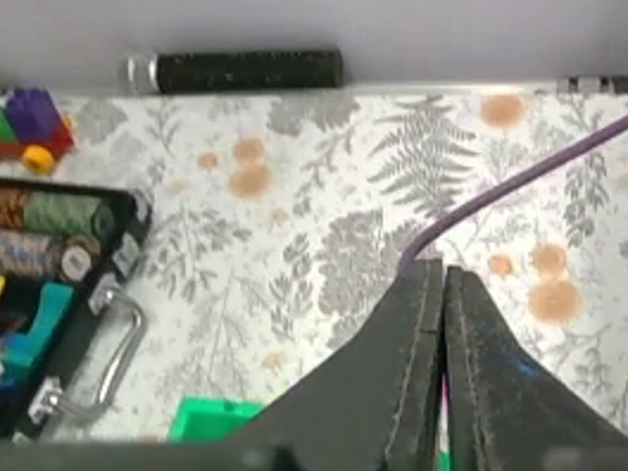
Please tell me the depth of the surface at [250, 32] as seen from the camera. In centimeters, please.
Estimated at 93.8 centimeters.
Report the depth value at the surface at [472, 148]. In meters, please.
About 0.825 meters.
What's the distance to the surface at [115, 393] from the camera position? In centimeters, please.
75.4 centimeters from the camera.
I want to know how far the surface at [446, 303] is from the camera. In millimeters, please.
122 millimeters.
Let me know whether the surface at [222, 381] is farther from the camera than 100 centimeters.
No
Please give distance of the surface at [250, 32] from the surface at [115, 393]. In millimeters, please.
Around 383 millimeters.
